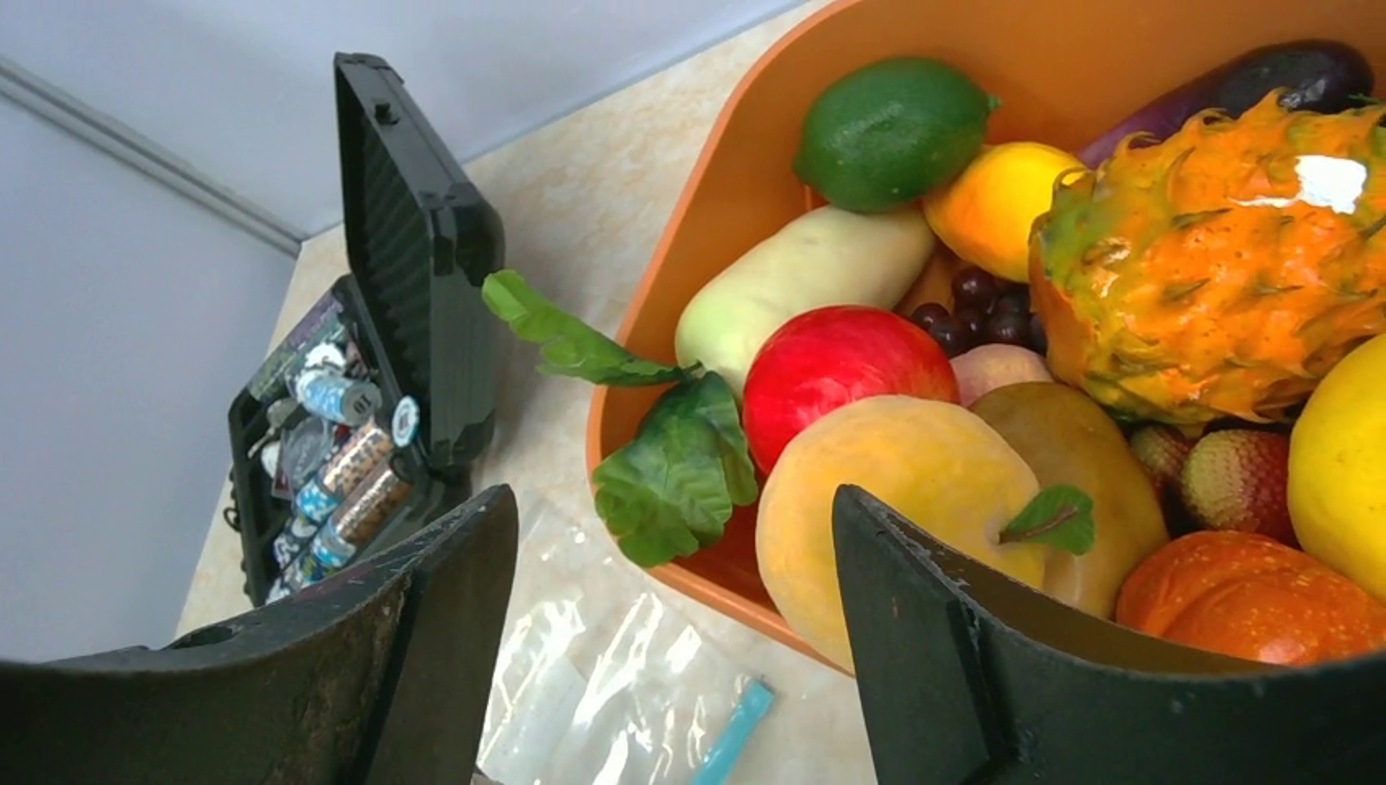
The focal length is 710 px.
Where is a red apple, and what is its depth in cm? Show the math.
Position in the image: (834, 368)
Endpoints: (744, 410), (931, 337)
Apparent span = √((931 - 744)² + (410 - 337)²) = 201 px
Real span ≈ 7.2 cm
Distance from the camera = focal length × real span / apparent span = 710 × 7.2 / 201 = 25.4 cm
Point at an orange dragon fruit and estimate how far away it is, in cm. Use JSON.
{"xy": [1226, 264], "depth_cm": 19.3}
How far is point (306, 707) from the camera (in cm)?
6.5
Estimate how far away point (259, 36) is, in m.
0.689
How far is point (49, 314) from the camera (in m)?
0.742
